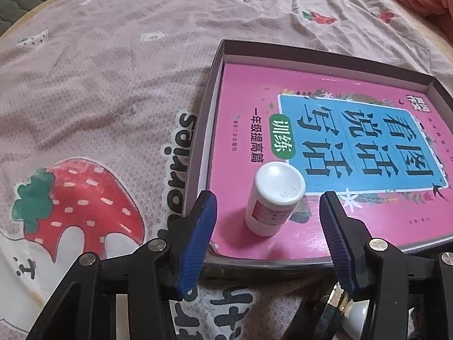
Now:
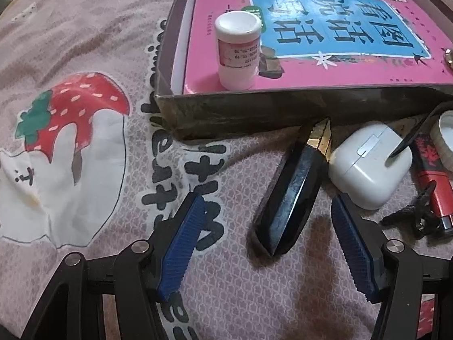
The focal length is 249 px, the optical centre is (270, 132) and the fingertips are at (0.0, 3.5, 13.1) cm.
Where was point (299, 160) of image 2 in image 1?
[319, 319]
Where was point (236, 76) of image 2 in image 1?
[266, 229]
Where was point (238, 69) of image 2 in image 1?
[271, 226]
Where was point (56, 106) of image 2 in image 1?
[59, 198]
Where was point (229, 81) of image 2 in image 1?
[257, 228]
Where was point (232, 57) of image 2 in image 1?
[269, 218]
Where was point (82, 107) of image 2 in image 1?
[90, 217]
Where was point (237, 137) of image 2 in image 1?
[263, 286]
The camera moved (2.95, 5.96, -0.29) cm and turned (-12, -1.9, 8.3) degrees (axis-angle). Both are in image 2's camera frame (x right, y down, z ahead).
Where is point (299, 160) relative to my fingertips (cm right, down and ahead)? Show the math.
Same point in image 1: (319, 319)
Lens distortion: too large to triangulate
Depth by eye ≈ 12.8 cm
Right of the camera = (x - centre x) * depth / focal length = (299 - 270) * 12.8 / 249 = 1.5 cm
Down from the camera = (y - centre y) * depth / focal length = (160 - 132) * 12.8 / 249 = 1.4 cm
From the fingertips = (right, down, depth) - fingertips = (1.5, 1.4, 12.8) - (0.0, 3.5, 13.1) = (1.5, -2.1, -0.3) cm
Is that point where the fingertips would close? no
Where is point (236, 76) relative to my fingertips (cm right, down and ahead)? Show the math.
Same point in image 1: (266, 229)
Lens distortion: small
Without the rotation = (266, 229) rotated by (12, 1.9, -8.3) degrees = (284, 172)
Parallax in y = 172 - 76 = 96 px
Pixels from centre = 172 - 132 = 40 px
Depth = (focal length * move down - pixels from centre * move ahead) / parallax = (249 * 5.96 - 40 * (-0.29)) / 96 = (1484.04 - (-11.6)) / 96 = 1495.64 / 96 = 15.6 cm
Right of the camera = (x - centre x) * depth / focal length = (236 - 270) * 15.6 / 249 = -2.1 cm
Down from the camera = (y - centre y) * depth / focal length = (76 - 132) * 15.6 / 249 = -3.5 cm
From the fingertips = (right, down, depth) - fingertips = (-2.1, -3.5, 15.6) - (0.0, 3.5, 13.1) = (-2.1, -7.0, 2.5) cm
Is that point where the fingertips would close? no
